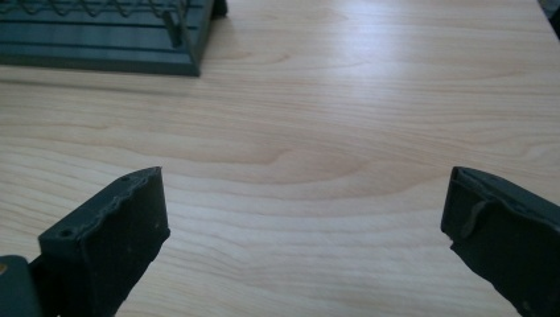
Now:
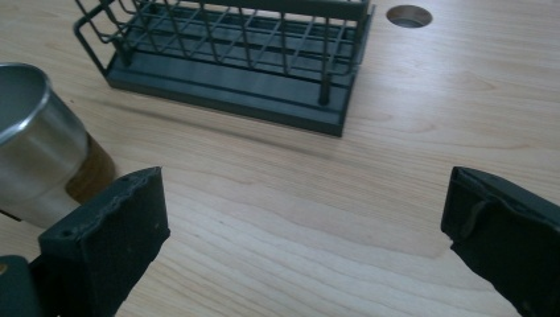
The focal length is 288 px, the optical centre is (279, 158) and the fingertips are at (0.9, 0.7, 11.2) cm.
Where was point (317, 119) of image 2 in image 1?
[169, 61]
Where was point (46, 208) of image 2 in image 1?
out of view
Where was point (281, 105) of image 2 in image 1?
[136, 53]
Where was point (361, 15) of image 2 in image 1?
out of view
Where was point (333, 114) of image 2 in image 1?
[184, 54]
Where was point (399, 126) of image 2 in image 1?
[256, 60]
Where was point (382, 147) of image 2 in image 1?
[237, 79]
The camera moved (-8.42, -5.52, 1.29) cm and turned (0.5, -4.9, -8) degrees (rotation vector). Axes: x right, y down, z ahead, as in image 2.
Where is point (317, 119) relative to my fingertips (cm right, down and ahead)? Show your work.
In image 1: (169, 61)
Lens distortion: small
With the camera's turn undone = (169, 61) rotated by (-0.5, 4.9, 8) degrees = (210, 54)
Shift in x = 210 - 317 = -107 px
Pixels from centre = 210 - 279 = -69 px
Depth = (focal length * move right - pixels from centre * move ahead) / shift = (288 * (-8.42) - (-69) * 1.29) / (-107) = (-2424.96 - (-89.01)) / (-107) = -2335.95 / (-107) = 21.8 cm
Right of the camera = (x - centre x) * depth / focal length = (317 - 279) * 21.8 / 288 = 2.9 cm
Down from the camera = (y - centre y) * depth / focal length = (119 - 158) * 21.8 / 288 = -3.0 cm
Offset = (right, down, depth) - fingertips = (2.9, -3.0, 21.8) - (0.9, 0.7, 11.2) = (2.0, -3.7, 10.6) cm
Would closing now pinch that exact spot? no
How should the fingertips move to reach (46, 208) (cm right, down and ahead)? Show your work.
In image 1: out of view, so can't triangulate
Depth by eye ≈ 17.2 cm
Right of the camera = (x - centre x) * depth / focal length = (46 - 279) * 17.2 / 288 = -13.9 cm
Down from the camera = (y - centre y) * depth / focal length = (208 - 158) * 17.2 / 288 = 3.0 cm
Offset = (right, down, depth) - fingertips = (-13.9, 3.0, 17.2) - (0.9, 0.7, 11.2) = (-14.8, 2.3, 6.0) cm
Would closing now pinch that exact spot? no
